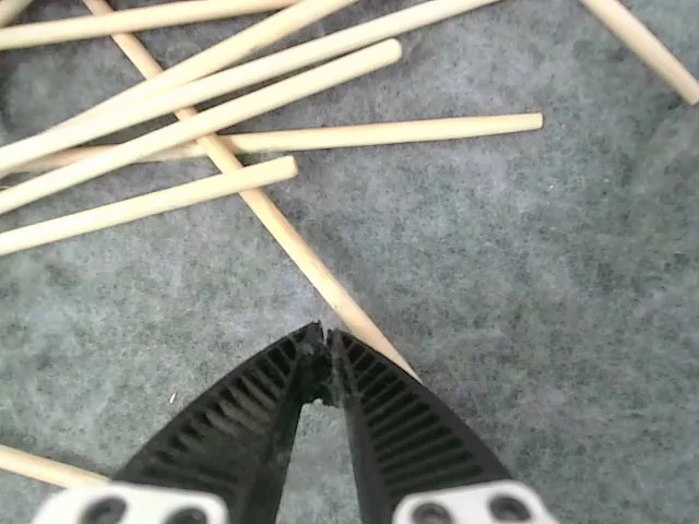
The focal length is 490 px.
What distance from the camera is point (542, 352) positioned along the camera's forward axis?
0.436ft

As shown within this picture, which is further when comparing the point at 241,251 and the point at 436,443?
the point at 241,251

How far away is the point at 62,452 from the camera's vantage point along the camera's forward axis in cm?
14.0

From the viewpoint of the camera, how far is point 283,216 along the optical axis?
0.142 m

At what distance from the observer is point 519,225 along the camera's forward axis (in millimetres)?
138

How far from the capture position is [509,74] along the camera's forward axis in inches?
5.65

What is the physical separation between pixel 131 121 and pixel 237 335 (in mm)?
68

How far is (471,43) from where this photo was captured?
0.476 feet

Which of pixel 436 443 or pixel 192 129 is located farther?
pixel 192 129

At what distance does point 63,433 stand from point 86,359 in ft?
0.071

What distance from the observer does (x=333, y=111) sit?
0.477 ft

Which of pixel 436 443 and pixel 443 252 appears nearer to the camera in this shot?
pixel 436 443

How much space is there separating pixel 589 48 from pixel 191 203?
12.3 centimetres

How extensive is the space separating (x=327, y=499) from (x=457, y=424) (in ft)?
0.192

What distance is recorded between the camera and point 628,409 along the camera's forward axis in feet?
0.428

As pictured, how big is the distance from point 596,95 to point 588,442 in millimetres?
96

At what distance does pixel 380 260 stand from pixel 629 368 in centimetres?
7.2

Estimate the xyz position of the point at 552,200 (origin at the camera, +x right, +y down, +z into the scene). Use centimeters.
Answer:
(5.4, -1.8, 13.8)

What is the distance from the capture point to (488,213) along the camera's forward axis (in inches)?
5.49

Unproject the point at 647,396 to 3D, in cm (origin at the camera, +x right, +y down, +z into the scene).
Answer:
(7.6, 3.5, 13.0)

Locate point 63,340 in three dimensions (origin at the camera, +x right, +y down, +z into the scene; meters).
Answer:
(-0.086, 0.022, 0.144)
